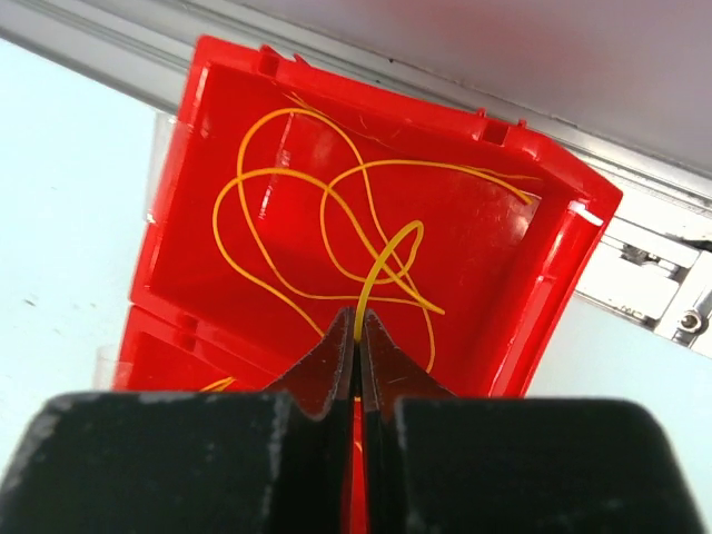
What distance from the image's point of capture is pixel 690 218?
0.718 ft

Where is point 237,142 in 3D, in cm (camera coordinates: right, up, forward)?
(-6.0, 6.1, 20.9)

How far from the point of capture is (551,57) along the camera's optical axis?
0.202 metres

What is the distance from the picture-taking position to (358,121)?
0.188 m

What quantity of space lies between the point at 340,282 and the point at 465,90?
139 millimetres

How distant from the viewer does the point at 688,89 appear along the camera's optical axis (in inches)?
6.93

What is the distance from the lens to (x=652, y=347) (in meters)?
0.213

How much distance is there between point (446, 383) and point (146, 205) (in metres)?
0.222

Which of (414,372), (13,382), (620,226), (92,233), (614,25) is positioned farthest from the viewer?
(13,382)

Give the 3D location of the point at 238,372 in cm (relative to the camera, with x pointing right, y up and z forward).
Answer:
(-5.3, -4.4, 18.7)

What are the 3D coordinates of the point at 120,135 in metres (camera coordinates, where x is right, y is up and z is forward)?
(-0.161, 0.090, 0.288)

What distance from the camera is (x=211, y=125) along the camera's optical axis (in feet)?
0.618

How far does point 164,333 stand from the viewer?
0.639 ft

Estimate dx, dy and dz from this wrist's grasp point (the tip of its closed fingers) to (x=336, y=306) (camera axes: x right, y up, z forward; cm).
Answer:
(-1.3, -0.4, 10.1)

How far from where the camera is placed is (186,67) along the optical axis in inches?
11.54

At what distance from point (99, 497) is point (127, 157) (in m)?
0.307

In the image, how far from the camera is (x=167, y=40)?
29.6cm

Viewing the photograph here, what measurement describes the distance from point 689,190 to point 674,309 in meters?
0.061

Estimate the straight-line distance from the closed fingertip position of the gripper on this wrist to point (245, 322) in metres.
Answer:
0.073

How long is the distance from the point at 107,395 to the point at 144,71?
326 mm

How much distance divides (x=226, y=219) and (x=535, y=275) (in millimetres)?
152

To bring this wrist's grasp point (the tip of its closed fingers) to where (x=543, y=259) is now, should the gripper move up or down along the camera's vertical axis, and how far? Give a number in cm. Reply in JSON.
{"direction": "up", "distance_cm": 2.1}

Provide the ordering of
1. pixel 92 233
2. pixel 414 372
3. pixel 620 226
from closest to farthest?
pixel 414 372 → pixel 620 226 → pixel 92 233

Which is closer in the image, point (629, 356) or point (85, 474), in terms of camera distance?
point (85, 474)

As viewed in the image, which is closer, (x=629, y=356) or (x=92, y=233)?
(x=629, y=356)

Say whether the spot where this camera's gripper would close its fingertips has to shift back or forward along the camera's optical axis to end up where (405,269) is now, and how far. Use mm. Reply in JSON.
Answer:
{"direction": "forward", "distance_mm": 89}
